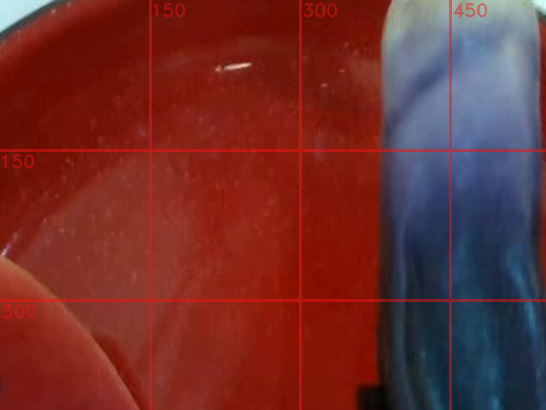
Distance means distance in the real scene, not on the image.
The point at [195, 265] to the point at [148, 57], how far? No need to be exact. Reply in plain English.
approx 0.06 m
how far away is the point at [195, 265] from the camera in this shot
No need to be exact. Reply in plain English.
I'd say 0.29 m.
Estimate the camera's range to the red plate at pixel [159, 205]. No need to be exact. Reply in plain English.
I'd say 0.30 m.
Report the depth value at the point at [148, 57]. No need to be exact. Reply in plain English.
Maybe 0.30 m.
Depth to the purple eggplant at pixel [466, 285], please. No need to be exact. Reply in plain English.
It's about 0.15 m away.
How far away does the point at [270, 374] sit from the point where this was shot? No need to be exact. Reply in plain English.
Estimated at 0.28 m.
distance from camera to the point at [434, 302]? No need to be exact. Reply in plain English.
Roughly 0.15 m.
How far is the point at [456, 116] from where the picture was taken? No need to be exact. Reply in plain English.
I'd estimate 0.16 m.
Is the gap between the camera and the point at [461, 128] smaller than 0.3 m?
Yes.
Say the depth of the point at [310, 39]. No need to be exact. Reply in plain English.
Maybe 0.30 m.
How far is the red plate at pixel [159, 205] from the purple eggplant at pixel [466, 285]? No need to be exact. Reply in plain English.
That's roughly 0.16 m.
